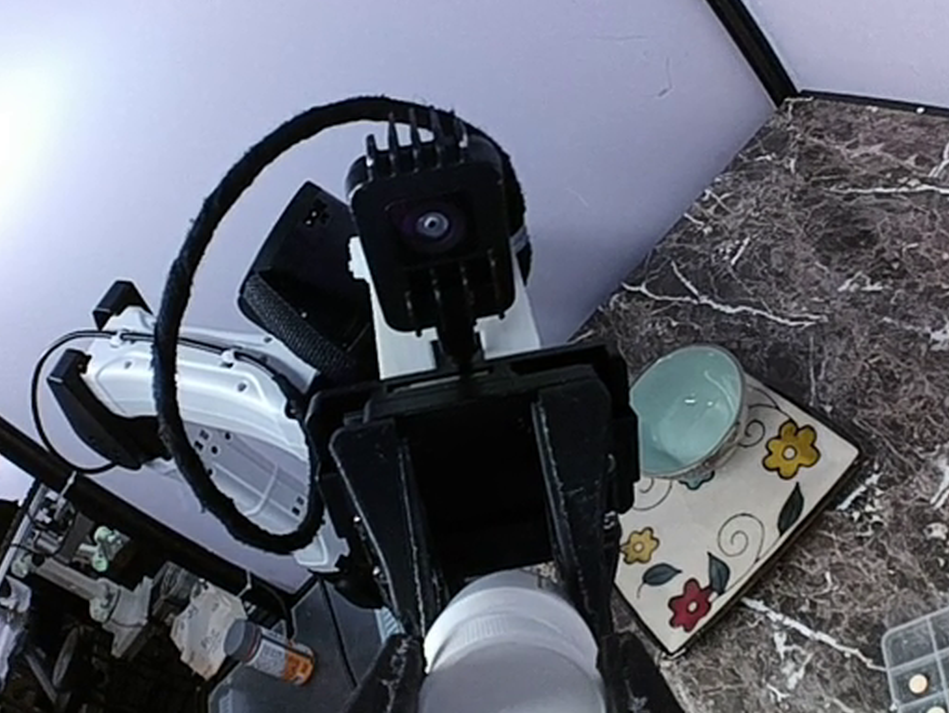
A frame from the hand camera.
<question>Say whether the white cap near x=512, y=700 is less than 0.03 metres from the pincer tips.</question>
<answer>yes</answer>
